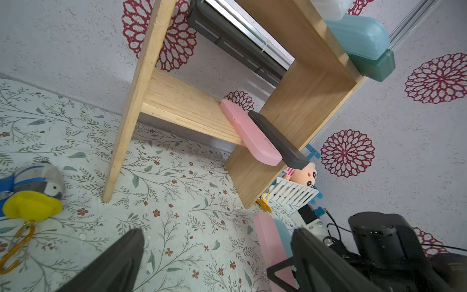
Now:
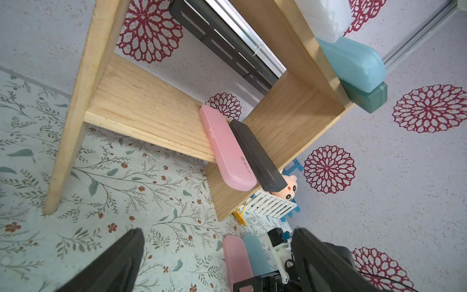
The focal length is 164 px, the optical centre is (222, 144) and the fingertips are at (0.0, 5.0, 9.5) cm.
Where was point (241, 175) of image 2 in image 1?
[268, 150]
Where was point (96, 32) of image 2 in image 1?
[155, 36]
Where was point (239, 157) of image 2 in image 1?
[263, 138]
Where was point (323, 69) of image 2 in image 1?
[332, 47]
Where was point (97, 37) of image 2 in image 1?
[156, 40]
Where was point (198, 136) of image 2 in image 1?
[224, 123]
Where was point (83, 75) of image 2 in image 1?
[143, 71]
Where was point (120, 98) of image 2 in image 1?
[161, 94]
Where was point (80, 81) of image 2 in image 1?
[141, 76]
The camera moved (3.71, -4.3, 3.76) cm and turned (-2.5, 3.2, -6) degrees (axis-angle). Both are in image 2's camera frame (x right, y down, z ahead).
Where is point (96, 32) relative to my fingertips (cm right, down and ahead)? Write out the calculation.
Match in image 1: (155, 36)
Lens distortion: small
Corrected for the turn = (155, 36) rotated by (2.5, -3.2, 6) degrees = (155, 15)
Disparity in x = 155 − 96 = 59 px
Pixels from centre = 155 − 222 = -67 px
Depth = (focal length × move right − pixels from centre × move ahead) ÷ disparity = (164 × 3.71 − (-67) × 3.76) ÷ 59 = (608.44 − (-251.92)) ÷ 59 = 860.36 ÷ 59 = 14.6 cm
Right of the camera ≈ -11.2 cm
Down from the camera ≈ -9.4 cm
From the fingertips = (right, down, depth) − fingertips = (-11.2, -9.4, 14.6) − (0.0, 5.0, 9.5) = (-11.2, -14.4, 5.1) cm
Between the fingers? no
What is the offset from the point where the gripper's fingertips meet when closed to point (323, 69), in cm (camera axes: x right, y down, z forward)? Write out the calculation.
Match in image 1: (332, 47)
Lens distortion: small, but non-square pixels can throw off triangulation
Estimated depth ≈ 23.7 cm
Right of the camera ≈ 14.7 cm
Down from the camera ≈ -10.2 cm
From the fingertips = (right, down, depth) − fingertips = (14.7, -10.2, 23.7) − (0.0, 5.0, 9.5) = (14.7, -15.2, 14.2) cm
Between the fingers? no
